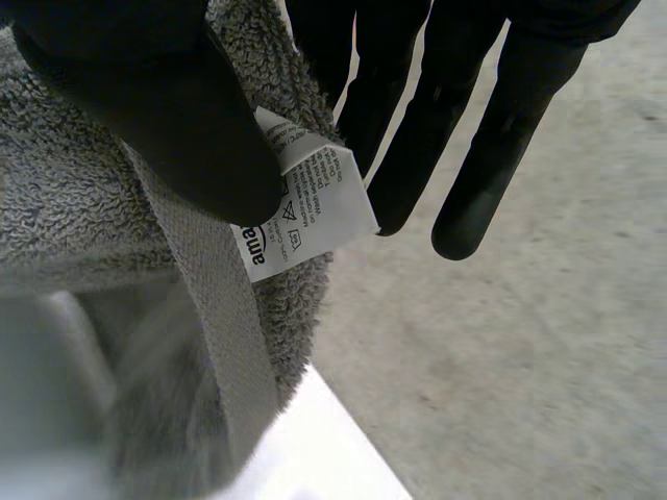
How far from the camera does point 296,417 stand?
517 millimetres

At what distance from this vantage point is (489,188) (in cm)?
13.2

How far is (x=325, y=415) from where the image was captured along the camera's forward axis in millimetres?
571

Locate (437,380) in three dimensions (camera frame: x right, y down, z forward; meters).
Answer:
(0.153, 0.191, 0.584)

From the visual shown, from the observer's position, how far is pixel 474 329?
56.8 centimetres

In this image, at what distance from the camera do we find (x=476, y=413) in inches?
22.21

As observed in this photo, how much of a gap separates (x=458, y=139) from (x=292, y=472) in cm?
47.5

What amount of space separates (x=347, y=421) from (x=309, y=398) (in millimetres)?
81

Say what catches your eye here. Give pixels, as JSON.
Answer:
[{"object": "white care label", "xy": [313, 214]}]

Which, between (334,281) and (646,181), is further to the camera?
(334,281)

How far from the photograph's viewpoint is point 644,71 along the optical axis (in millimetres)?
506

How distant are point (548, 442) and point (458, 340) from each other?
0.17m

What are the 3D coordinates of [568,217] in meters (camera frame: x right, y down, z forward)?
(0.311, -0.038, 0.531)

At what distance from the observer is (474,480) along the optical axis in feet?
1.85

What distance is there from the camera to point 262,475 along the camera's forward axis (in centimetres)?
40.3

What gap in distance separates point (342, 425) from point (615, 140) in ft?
1.73
